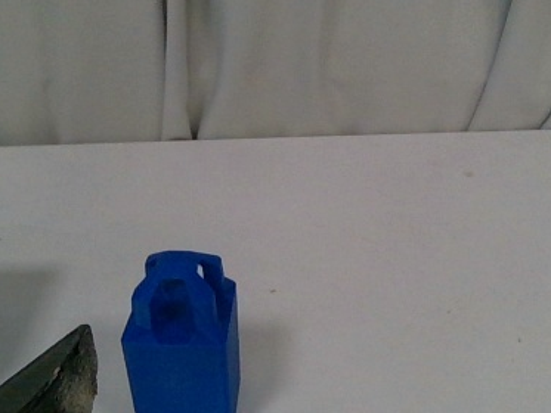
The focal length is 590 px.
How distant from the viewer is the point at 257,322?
367 millimetres

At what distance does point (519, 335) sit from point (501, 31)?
319 millimetres

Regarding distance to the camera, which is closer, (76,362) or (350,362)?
(76,362)

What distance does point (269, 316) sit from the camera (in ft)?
1.23

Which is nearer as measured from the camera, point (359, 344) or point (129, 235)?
point (359, 344)

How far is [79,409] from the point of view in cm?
9.1

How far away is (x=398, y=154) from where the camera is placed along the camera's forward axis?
1.895ft

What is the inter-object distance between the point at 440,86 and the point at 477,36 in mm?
58

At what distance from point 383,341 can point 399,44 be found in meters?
0.31

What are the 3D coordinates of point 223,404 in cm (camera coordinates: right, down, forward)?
(-2.4, 9.3, 27.5)

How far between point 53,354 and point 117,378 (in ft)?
0.83

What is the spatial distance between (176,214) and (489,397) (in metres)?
0.27

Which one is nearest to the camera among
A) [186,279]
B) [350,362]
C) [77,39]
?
[186,279]

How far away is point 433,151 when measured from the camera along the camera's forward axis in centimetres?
58.4

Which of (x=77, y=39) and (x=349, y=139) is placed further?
(x=349, y=139)

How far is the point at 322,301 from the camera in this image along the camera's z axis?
0.39m

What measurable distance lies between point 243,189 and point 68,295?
0.18 metres

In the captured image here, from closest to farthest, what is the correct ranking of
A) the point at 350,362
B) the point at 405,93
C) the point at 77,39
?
the point at 350,362, the point at 77,39, the point at 405,93

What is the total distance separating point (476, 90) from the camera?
590 millimetres

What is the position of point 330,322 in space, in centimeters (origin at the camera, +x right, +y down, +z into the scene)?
(3.4, 7.3, 36.8)

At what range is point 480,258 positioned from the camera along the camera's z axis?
427 mm

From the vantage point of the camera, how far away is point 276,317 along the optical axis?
0.37 meters

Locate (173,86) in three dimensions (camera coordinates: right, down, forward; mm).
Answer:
(-94, -111, 543)
